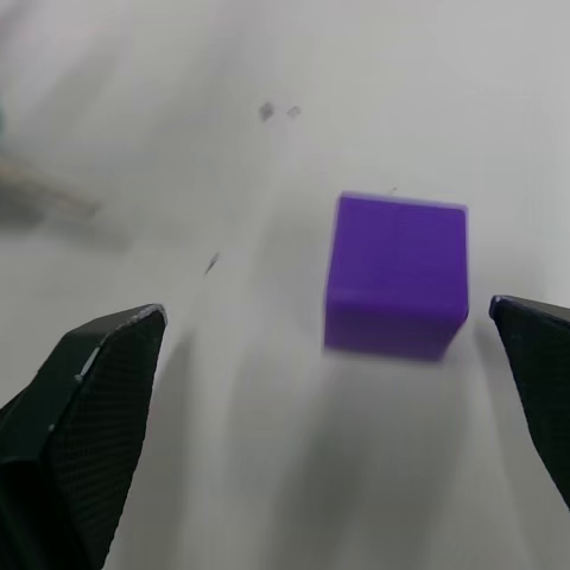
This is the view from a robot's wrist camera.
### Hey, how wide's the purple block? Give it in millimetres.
28mm.

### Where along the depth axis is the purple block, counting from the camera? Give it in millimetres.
93mm.

